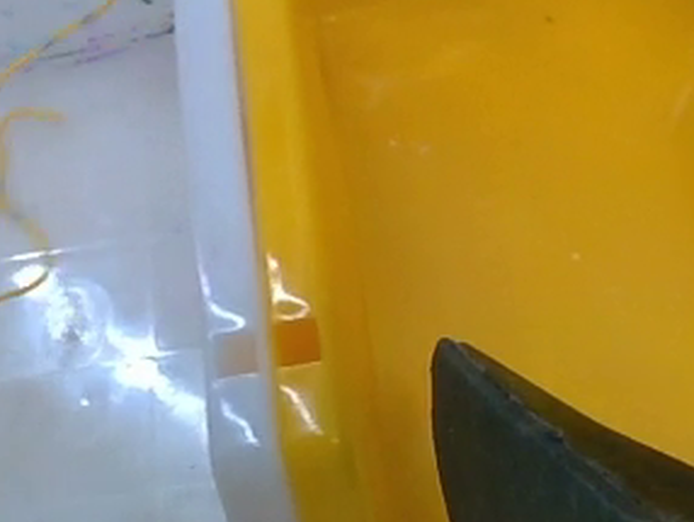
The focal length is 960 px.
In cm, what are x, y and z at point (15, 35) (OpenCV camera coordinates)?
(-8.8, -6.0, 24.6)

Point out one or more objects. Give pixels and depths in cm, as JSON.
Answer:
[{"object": "white bin", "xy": [107, 457], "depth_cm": 22.2}, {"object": "yellow bin", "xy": [569, 214], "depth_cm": 23.3}]

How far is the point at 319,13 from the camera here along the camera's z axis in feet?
0.842

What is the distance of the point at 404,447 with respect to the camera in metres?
0.216

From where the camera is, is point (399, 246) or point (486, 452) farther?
point (399, 246)

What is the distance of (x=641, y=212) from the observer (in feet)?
0.759

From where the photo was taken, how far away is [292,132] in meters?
0.163

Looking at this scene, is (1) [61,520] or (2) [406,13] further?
(2) [406,13]

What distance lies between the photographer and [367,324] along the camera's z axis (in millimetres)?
227

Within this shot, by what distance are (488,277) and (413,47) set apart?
0.065 metres

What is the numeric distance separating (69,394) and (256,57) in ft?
0.344

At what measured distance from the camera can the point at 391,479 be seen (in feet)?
0.700

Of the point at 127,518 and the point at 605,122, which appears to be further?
the point at 605,122

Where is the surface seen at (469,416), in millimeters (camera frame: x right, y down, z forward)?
(16, 21, 131)

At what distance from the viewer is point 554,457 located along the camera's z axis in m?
0.101

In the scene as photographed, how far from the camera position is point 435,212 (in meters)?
0.236
